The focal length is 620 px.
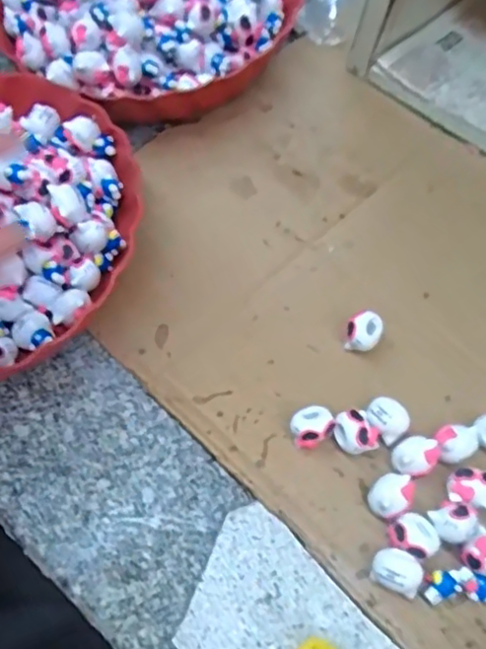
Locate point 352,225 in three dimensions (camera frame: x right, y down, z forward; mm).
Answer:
(78, -70, 470)

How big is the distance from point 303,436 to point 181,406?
0.078 m

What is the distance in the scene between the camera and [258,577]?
33.7cm

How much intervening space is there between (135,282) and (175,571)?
194 mm

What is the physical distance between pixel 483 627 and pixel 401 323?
0.626 ft

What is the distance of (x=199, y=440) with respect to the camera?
1.226 feet

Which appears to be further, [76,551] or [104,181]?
[104,181]

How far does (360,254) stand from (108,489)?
24.0 cm

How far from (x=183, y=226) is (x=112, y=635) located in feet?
0.917

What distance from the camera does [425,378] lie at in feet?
1.340

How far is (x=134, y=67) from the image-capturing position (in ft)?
1.534

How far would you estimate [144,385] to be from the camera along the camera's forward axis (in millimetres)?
396

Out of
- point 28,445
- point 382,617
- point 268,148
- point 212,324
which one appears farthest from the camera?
point 268,148

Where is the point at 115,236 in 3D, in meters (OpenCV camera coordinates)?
(-0.085, -0.058, 0.414)

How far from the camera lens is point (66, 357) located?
40.6 centimetres

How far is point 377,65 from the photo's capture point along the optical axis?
0.520m

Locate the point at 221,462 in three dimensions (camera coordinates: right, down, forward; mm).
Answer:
(-13, 84, 368)

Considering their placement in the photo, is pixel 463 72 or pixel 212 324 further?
pixel 463 72

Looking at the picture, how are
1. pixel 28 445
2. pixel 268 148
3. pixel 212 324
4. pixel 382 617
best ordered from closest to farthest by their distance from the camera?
pixel 382 617, pixel 28 445, pixel 212 324, pixel 268 148

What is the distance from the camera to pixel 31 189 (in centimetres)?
40.1

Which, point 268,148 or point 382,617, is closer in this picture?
point 382,617

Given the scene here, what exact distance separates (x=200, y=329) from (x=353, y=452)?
0.128m

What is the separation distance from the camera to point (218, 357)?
40.3 cm
